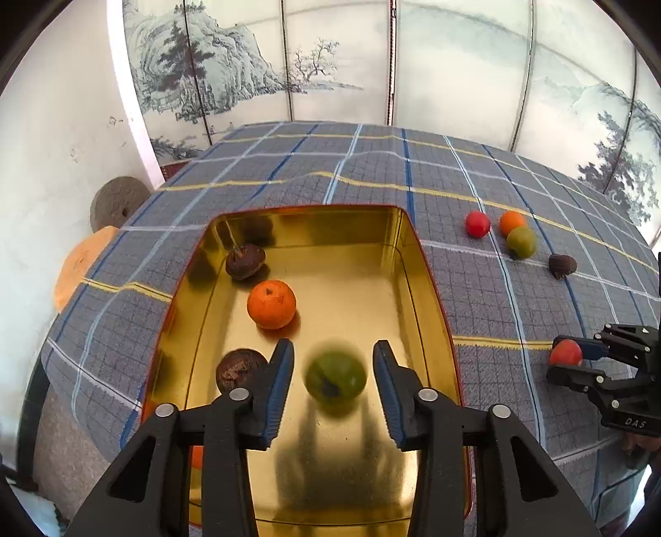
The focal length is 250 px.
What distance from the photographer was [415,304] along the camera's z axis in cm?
19.1

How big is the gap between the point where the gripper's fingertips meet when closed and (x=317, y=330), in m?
0.062

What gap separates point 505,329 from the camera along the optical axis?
0.593 ft

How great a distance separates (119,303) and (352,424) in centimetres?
24.9

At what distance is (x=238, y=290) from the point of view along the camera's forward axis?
219 millimetres

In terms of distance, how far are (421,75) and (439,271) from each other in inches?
31.76

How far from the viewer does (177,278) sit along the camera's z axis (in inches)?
8.81

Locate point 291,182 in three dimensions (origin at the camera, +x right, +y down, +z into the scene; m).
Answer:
(-0.055, -0.132, 0.325)

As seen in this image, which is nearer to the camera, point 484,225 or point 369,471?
point 369,471

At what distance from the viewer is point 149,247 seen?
26.7 cm

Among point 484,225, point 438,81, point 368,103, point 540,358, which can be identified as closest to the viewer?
point 540,358

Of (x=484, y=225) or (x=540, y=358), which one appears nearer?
(x=540, y=358)

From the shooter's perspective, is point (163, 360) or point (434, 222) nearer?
point (163, 360)

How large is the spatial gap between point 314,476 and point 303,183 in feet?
1.051

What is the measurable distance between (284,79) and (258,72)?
133mm

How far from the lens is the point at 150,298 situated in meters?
0.207

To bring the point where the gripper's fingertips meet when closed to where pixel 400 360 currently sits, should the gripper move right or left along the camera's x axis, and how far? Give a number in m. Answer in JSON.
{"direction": "right", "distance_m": 0.050}

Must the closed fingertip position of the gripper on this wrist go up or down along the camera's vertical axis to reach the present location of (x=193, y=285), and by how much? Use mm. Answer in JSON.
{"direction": "up", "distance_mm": 29}

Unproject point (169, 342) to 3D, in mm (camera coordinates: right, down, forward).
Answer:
(-109, 43, 141)

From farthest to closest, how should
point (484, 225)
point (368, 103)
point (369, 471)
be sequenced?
1. point (368, 103)
2. point (484, 225)
3. point (369, 471)

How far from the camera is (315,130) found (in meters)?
0.501

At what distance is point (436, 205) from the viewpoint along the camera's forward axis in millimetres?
297

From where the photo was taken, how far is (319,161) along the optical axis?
383mm

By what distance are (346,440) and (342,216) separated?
177 millimetres

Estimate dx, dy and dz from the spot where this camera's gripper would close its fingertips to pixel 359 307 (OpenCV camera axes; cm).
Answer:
(2.3, -1.1, 7.2)

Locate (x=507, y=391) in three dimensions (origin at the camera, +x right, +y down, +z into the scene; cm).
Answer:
(13.4, 8.7, 14.6)

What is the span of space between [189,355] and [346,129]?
54.2cm
